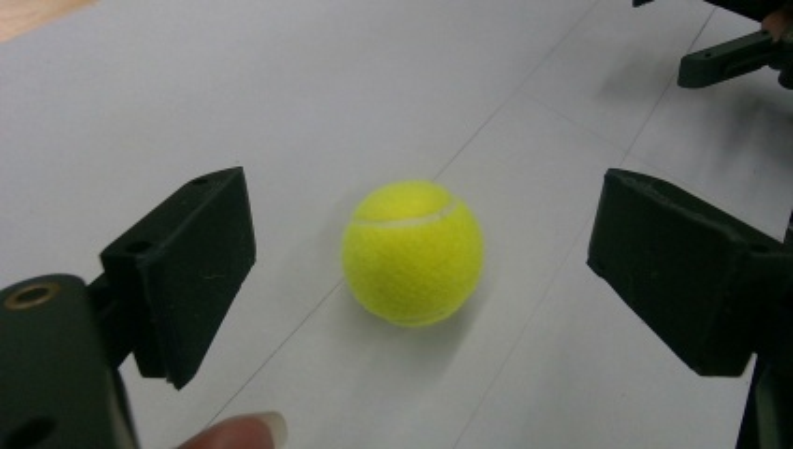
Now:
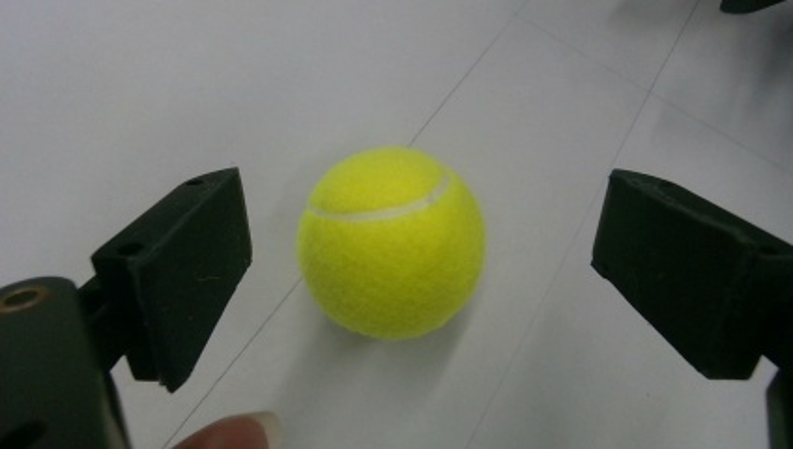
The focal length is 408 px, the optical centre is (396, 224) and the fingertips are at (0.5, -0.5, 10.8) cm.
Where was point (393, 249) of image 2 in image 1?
[414, 247]
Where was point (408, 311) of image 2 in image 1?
[423, 295]
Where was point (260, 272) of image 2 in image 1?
[307, 275]
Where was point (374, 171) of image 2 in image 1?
[402, 193]
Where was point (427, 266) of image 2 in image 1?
[438, 260]
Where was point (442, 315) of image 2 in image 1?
[449, 301]
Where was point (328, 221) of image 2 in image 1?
[367, 227]
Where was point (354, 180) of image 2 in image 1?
[387, 198]
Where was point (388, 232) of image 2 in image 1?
[410, 234]
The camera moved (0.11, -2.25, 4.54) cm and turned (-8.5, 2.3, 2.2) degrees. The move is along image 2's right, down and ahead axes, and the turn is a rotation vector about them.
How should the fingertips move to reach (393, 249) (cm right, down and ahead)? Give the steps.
In image 1: (414, 247)
Lens distortion: small
With the camera's turn undone = (414, 247) rotated by (8.5, -2.3, -2.2) degrees = (397, 186)
Parallax in y = 186 - 249 = -63 px
Pixels from centre = 186 - 224 = -38 px
Depth = (focal length × move down - pixels from centre × move ahead) / parallax = (408 × (-2.25) - (-38) × 4.54) / (-63) = (-918 - (-172.52)) / (-63) = -745.48 / (-63) = 11.8 cm
Right of the camera = (x - centre x) × depth / focal length = (393 - 396) × 11.8 / 408 = -0.1 cm
Down from the camera = (y - centre y) × depth / focal length = (249 - 224) × 11.8 / 408 = 0.7 cm
From the fingertips = (right, down, depth) - fingertips = (-0.1, 0.7, 11.8) - (0.5, -0.5, 10.8) = (-0.6, 1.2, 1.0) cm
If I closed now, would that point be between the fingertips? maybe
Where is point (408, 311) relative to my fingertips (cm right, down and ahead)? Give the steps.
In image 1: (423, 295)
Lens distortion: small
With the camera's turn undone = (423, 295) rotated by (8.5, -2.3, -2.2) degrees = (408, 233)
Parallax in y = 233 - 311 = -78 px
Pixels from centre = 233 - 224 = 9 px
Depth = (focal length × move down - pixels from centre × move ahead) / parallax = (408 × (-2.25) - 9 × 4.54) / (-78) = (-918 - 40.86) / (-78) = -958.86 / (-78) = 12.3 cm
Right of the camera = (x - centre x) × depth / focal length = (408 - 396) × 12.3 / 408 = 0.4 cm
Down from the camera = (y - centre y) × depth / focal length = (311 - 224) × 12.3 / 408 = 2.6 cm
From the fingertips = (right, down, depth) - fingertips = (0.4, 2.6, 12.3) - (0.5, -0.5, 10.8) = (-0.1, 3.1, 1.5) cm
If I closed now, would that point be between the fingertips? no
